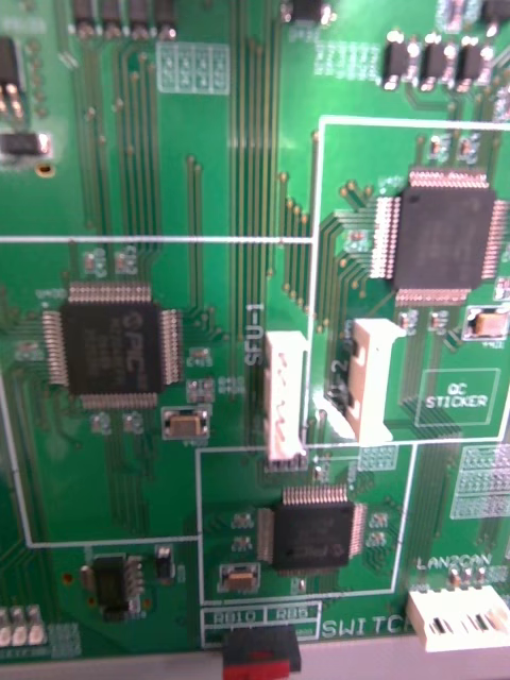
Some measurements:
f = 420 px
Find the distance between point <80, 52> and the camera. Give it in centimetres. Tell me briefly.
Point <80, 52> lies at roughly 3.4 cm from the camera.
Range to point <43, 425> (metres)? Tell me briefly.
The depth of point <43, 425> is 0.045 m.
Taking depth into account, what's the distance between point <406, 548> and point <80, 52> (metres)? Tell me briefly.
Going straight from point <406, 548> to point <80, 52> covers 0.065 m.
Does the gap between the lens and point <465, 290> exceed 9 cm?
no
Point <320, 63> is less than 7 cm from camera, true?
yes
